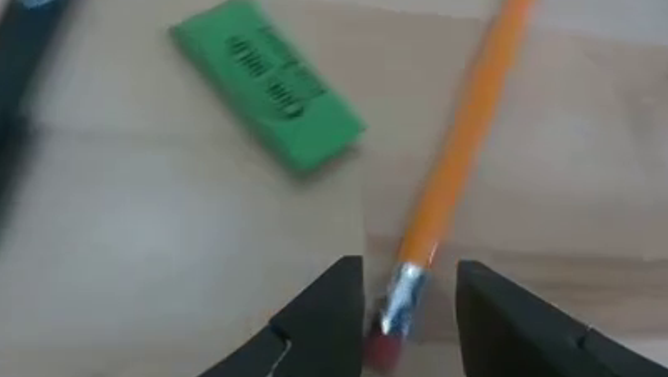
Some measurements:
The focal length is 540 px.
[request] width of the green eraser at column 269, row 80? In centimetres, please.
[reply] Best guess: 1.9 cm.
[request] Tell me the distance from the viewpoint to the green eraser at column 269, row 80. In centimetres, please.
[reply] Depth: 11.2 cm.
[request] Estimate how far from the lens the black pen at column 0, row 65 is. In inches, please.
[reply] Close to 4.0 in.
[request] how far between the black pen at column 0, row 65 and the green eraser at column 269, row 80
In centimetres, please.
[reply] Roughly 5.0 cm in a straight line.
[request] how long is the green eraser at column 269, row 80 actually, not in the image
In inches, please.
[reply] Approximately 1.6 in.
